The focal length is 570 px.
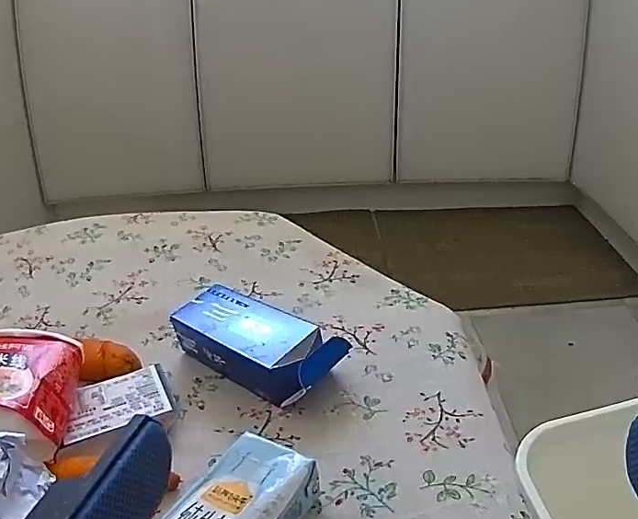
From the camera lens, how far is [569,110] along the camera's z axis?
3.643ft

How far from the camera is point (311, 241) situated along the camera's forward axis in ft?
1.974

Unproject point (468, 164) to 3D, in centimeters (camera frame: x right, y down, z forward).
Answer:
(31.8, -20.6, 117.7)

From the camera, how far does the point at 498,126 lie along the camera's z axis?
1132 mm

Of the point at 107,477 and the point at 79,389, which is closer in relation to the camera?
the point at 107,477

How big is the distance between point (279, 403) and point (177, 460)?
81 millimetres

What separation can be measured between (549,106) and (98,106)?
0.951 meters

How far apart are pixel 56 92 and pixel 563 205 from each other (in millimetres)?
1174

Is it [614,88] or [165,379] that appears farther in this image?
[614,88]

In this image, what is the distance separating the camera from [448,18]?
1022 mm

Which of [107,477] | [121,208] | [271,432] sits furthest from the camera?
[121,208]

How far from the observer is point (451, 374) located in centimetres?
40.2

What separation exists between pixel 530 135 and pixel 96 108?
3.045 feet

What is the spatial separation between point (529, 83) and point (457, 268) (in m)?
0.426

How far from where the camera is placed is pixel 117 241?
588mm

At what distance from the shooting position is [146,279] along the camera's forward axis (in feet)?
1.731

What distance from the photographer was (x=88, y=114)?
3.628 ft

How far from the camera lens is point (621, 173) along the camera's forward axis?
947 millimetres

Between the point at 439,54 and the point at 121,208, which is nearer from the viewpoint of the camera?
the point at 439,54

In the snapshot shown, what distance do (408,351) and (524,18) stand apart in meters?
0.879

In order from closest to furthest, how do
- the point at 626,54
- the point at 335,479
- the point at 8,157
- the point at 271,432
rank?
the point at 335,479 < the point at 271,432 < the point at 626,54 < the point at 8,157

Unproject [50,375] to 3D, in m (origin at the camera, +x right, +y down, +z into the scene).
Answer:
(-0.177, 0.074, 0.334)

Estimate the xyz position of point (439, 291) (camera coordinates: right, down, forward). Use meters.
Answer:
(0.211, 0.056, 0.977)
